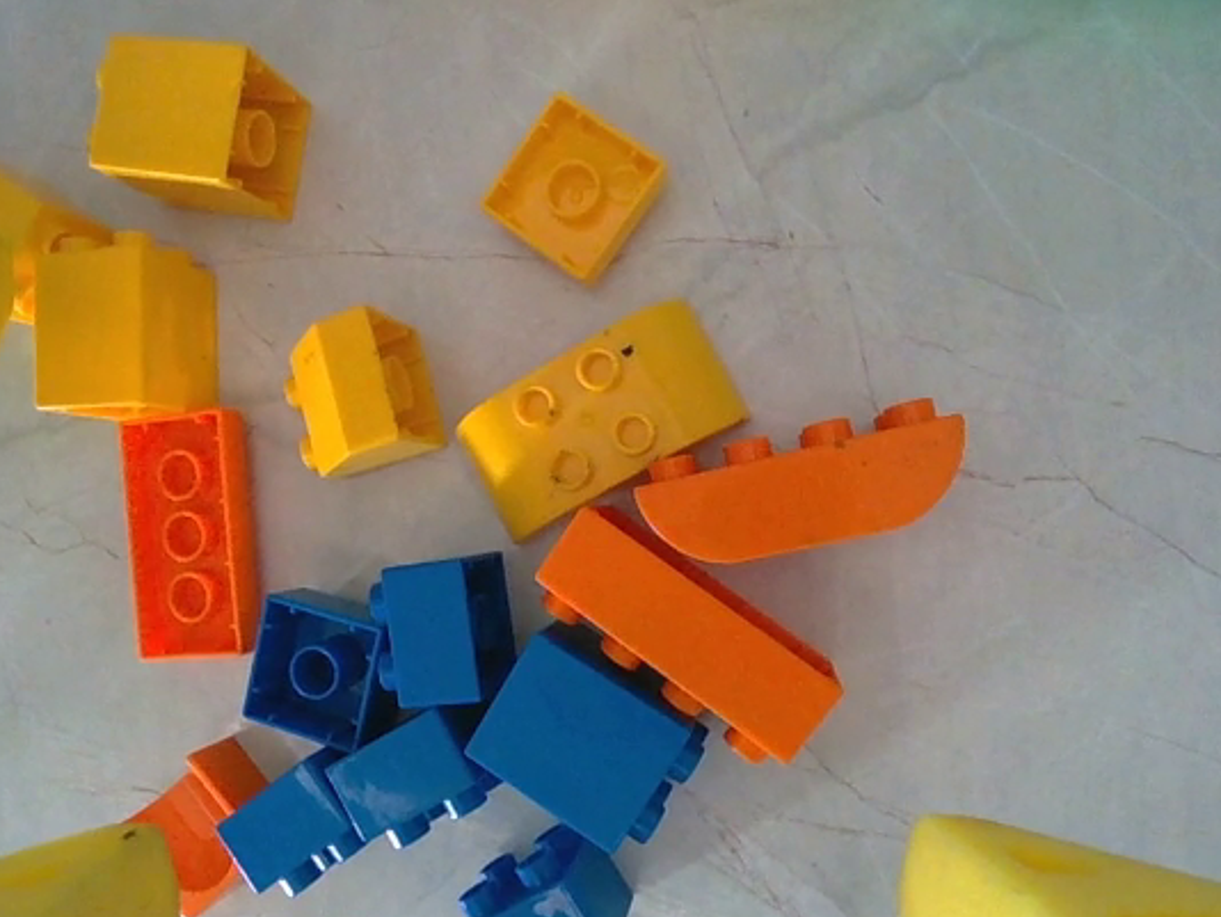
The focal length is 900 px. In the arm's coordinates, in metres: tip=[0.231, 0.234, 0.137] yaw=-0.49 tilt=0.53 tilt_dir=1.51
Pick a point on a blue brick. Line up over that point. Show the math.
Blue brick: at (543, 915)
Spot straight below the gripper: (641, 707)
Gap right in the picture ≈ -0.022 m
Gap up in the picture ≈ -0.046 m
Picture right, in the arm's axes = (cos(yaw), sin(yaw)) = (cos(-0.49), sin(-0.49)) = (0.882, -0.471)
Picture up, in the arm's axes = (-sin(yaw), cos(yaw)) = (0.471, 0.882)
Move = gap right × picture right + gap up × picture up = -0.022 × (0.882, -0.471) + (-0.046) × (0.471, 0.882) = (-0.041, -0.030) m
New position = tip + move = (0.231, 0.234) + (-0.041, -0.030) = (0.190, 0.204) m
Length of the move = √((-0.041)² + (-0.030)²) = 0.051 m
Lined up already (within 0.02 m)? 0.051 ≥ 0.02, so no
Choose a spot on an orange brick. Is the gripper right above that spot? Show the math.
Orange brick: at (664, 616)
Spot straight below the gripper: (641, 707)
Gap right in the picture ≈ 0.005 m
Gap up in the picture ≈ 0.018 m
Picture right, in the arm's axes = (cos(yaw), sin(yaw)) = (cos(-0.49), sin(-0.49)) = (0.882, -0.471)
Picture up, in the arm's axes = (-sin(yaw), cos(yaw)) = (0.471, 0.882)
Move = gap right × picture right + gap up × picture up = 0.005 × (0.882, -0.471) + 0.018 × (0.471, 0.882) = (0.013, 0.014) m
New position = tip + move = (0.231, 0.234) + (0.013, 0.014) = (0.244, 0.248) m
Length of the move = √(0.013² + 0.014²) = 0.019 m
Lined up (within 0.02 m)? 0.019 < 0.02, so yes
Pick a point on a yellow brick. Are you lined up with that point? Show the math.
Yellow brick: at (197, 124)
Spot straight below the gripper: (641, 707)
Gap right in the picture ≈ -0.100 m
Gap up in the picture ≈ 0.132 m
Picture right, in the arm's axes = (cos(yaw), sin(yaw)) = (cos(-0.49), sin(-0.49)) = (0.882, -0.471)
Picture up, in the arm's axes = (-sin(yaw), cos(yaw)) = (0.471, 0.882)
Move = gap right × picture right + gap up × picture up = -0.100 × (0.882, -0.471) + 0.132 × (0.471, 0.882) = (-0.026, 0.164) m
New position = tip + move = (0.231, 0.234) + (-0.026, 0.164) = (0.205, 0.398) m
Length of the move = √((-0.026)² + 0.164²) = 0.166 m
Lined up (within 0.02 m)? 0.166 ≥ 0.02, so no
